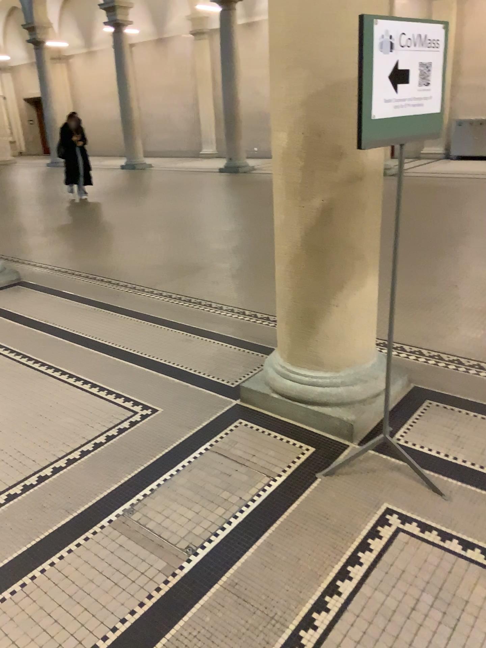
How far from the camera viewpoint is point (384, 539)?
2.05 metres

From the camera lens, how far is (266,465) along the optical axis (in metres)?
2.52

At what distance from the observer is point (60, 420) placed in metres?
3.01

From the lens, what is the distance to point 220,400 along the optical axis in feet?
10.2

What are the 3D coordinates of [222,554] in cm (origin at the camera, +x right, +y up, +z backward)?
(-7, -89, -202)

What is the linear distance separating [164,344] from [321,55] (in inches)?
89.4

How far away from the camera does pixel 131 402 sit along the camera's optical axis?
315cm

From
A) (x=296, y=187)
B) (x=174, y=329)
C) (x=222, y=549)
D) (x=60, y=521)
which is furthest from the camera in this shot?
(x=174, y=329)

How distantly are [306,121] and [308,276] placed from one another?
715 mm

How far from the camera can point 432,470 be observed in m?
2.38

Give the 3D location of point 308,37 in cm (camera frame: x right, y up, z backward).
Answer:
(28, 117, -226)

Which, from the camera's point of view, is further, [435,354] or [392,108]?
[435,354]

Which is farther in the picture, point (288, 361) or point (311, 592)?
point (288, 361)

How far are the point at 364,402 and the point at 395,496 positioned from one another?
1.98ft

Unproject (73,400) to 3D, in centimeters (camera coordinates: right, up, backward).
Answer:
(-101, -50, -322)

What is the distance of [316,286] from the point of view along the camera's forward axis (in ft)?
8.66

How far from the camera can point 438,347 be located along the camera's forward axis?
3.62 metres

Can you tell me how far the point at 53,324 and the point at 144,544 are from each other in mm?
2704

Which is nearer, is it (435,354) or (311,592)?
(311,592)

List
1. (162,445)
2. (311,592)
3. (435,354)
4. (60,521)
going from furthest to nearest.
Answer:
1. (435,354)
2. (162,445)
3. (60,521)
4. (311,592)

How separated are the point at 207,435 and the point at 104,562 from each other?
889 millimetres

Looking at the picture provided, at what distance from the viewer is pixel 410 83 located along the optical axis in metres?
1.94

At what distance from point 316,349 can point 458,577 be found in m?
1.22
